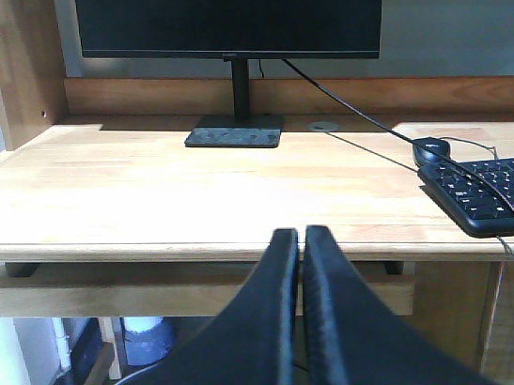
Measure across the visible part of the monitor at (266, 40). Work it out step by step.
Actual span: about 53.6 cm
Edge pixels: (79, 40), (379, 40)
Span in pixels = 379 - 79 = 300 px
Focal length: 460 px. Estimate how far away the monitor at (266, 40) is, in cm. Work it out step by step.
Depth = focal length * actual span / span in pixels = 460 * 53.6 / 300 = 82.2 cm
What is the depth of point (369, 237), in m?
0.58
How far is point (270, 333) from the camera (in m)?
0.07
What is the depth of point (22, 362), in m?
1.03
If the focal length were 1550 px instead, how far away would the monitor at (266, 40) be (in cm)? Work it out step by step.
Depth = focal length * actual span / span in pixels = 1550 * 53.6 / 300 = 276.9 cm
